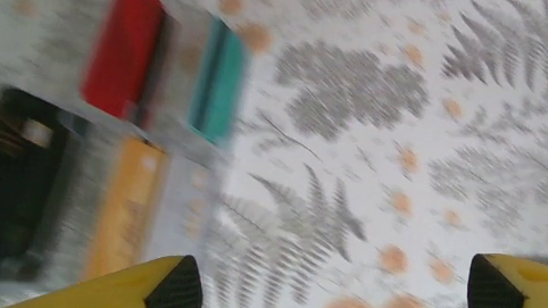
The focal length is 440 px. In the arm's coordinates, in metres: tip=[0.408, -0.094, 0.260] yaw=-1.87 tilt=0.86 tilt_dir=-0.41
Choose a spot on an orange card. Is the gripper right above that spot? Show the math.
Orange card: at (126, 206)
Where the gripper would land: (292, 293)
Offset right in the picture ≈ -0.097 m
Offset up in the picture ≈ 0.046 m
Picture right, in the arm's axes = (cos(yaw), sin(yaw)) = (cos(-1.87), sin(-1.87)) = (-0.295, -0.956)
Picture up, in the arm's axes = (-sin(yaw), cos(yaw)) = (0.956, -0.295)
Move = offset right · picture right + offset up · picture up = -0.097 · (-0.295, -0.956) + 0.046 · (0.956, -0.295) = (0.073, 0.079) m
Goal = tip + move = (0.408, -0.094) + (0.073, 0.079) = (0.481, -0.015) m
Distance to move = √(0.073² + 0.079²) = 0.108 m
Lined up (within 0.02 m)? 0.108 ≥ 0.02, so no
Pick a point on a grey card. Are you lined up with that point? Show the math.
Grey card: at (180, 208)
Where the gripper would land: (292, 293)
Offset right in the picture ≈ -0.074 m
Offset up in the picture ≈ 0.050 m
Picture right, in the arm's axes = (cos(yaw), sin(yaw)) = (cos(-1.87), sin(-1.87)) = (-0.295, -0.956)
Picture up, in the arm's axes = (-sin(yaw), cos(yaw)) = (0.956, -0.295)
Move = offset right · picture right + offset up · picture up = -0.074 · (-0.295, -0.956) + 0.050 · (0.956, -0.295) = (0.070, 0.056) m
Goal = tip + move = (0.408, -0.094) + (0.070, 0.056) = (0.478, -0.038) m
Distance to move = √(0.070² + 0.056²) = 0.090 m
Lined up (within 0.02 m)? 0.090 ≥ 0.02, so no
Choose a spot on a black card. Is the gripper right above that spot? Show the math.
Black card: at (15, 182)
Where the gripper would land: (292, 293)
Offset right in the picture ≈ -0.142 m
Offset up in the picture ≈ 0.050 m
Picture right, in the arm's axes = (cos(yaw), sin(yaw)) = (cos(-1.87), sin(-1.87)) = (-0.295, -0.956)
Picture up, in the arm's axes = (-sin(yaw), cos(yaw)) = (0.956, -0.295)
Move = offset right · picture right + offset up · picture up = -0.142 · (-0.295, -0.956) + 0.050 · (0.956, -0.295) = (0.090, 0.121) m
Goal = tip + move = (0.408, -0.094) + (0.090, 0.121) = (0.498, 0.027) m
Distance to move = √(0.090² + 0.121²) = 0.151 m
Lined up (within 0.02 m)? 0.151 ≥ 0.02, so no
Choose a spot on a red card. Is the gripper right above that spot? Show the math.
Red card: at (123, 44)
Where the gripper would land: (292, 293)
Offset right in the picture ≈ -0.109 m
Offset up in the picture ≈ 0.141 m
Picture right, in the arm's axes = (cos(yaw), sin(yaw)) = (cos(-1.87), sin(-1.87)) = (-0.295, -0.956)
Picture up, in the arm's axes = (-sin(yaw), cos(yaw)) = (0.956, -0.295)
Move = offset right · picture right + offset up · picture up = -0.109 · (-0.295, -0.956) + 0.141 · (0.956, -0.295) = (0.167, 0.063) m
Goal = tip + move = (0.408, -0.094) + (0.167, 0.063) = (0.575, -0.031) m
Distance to move = √(0.167² + 0.063²) = 0.178 m
Lined up (within 0.02 m)? 0.178 ≥ 0.02, so no
